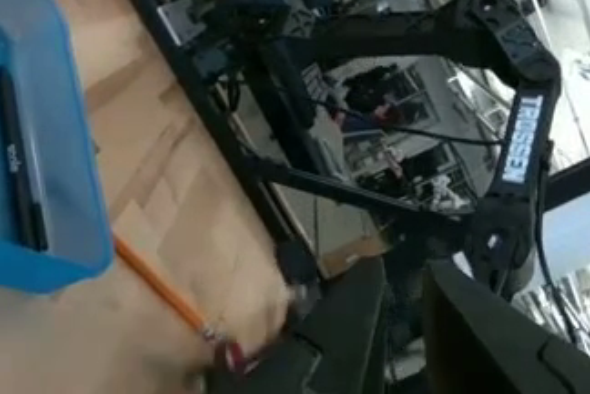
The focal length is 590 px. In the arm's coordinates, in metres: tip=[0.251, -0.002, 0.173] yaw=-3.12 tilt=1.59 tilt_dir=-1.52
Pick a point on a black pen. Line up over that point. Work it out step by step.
Black pen: pixel (28, 208)
Spot straight below the gripper: left of the image
Error right in the image ≈ -0.028 m, ignoring height (the point only appears right of the landing spot because of the viewpoint)
Error up in the image ≈ 0.163 m
Image right, in the arm's axes = (cos(yaw), sin(yaw)) = (cos(-3.12), sin(-3.12)) = (-1.000, -0.022)
Image up, in the arm's axes = (-sin(yaw), cos(yaw)) = (0.022, -1.000)
Move = error right × image right + error up × image up = -0.028 × (-1.000, -0.022) + 0.163 × (0.022, -1.000) = (0.032, -0.162) m
New position = tip + move = (0.251, -0.002) + (0.032, -0.162) = (0.283, -0.164) m
Length of the move = √(0.032² + (-0.162)²) = 0.165 m
Lined up before the move (within 0.02 m)? 0.165 ≥ 0.02, so no
